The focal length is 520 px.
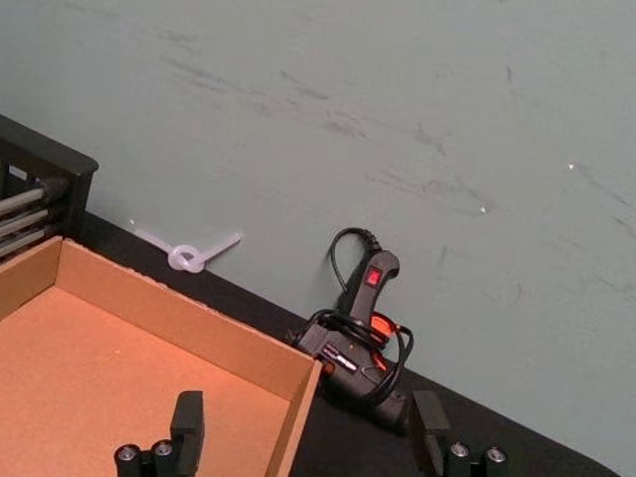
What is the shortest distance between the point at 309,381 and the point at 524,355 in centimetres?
18.7

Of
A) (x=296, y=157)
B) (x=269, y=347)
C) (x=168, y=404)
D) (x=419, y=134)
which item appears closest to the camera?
(x=168, y=404)

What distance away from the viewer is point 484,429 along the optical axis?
1.313ft

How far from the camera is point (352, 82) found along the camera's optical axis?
0.369m

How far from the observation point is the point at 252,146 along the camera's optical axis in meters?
0.404

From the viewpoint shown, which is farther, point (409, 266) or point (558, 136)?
point (409, 266)

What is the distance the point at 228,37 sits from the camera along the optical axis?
1.251 feet

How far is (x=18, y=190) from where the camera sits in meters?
0.363

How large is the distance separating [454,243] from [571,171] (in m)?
0.091

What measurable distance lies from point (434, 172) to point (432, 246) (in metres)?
0.057

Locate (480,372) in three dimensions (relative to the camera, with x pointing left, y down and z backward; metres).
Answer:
(-0.131, 0.108, -0.418)

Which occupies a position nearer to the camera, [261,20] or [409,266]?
[261,20]

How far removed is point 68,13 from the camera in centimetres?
41.1

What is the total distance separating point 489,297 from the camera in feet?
1.296

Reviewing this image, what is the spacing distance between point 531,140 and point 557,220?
0.060 meters

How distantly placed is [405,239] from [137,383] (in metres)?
0.218

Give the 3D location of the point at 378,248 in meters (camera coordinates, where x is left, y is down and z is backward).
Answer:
(-0.045, 0.008, -0.391)

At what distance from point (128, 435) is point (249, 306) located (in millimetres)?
170

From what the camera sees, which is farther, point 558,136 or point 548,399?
point 548,399

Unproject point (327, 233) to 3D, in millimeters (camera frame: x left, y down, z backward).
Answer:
(-7, -3, -411)

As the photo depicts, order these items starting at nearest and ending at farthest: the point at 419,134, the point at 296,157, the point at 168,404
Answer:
the point at 168,404
the point at 419,134
the point at 296,157

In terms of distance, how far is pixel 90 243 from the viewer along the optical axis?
423 mm

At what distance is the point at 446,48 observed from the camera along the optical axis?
34.7cm
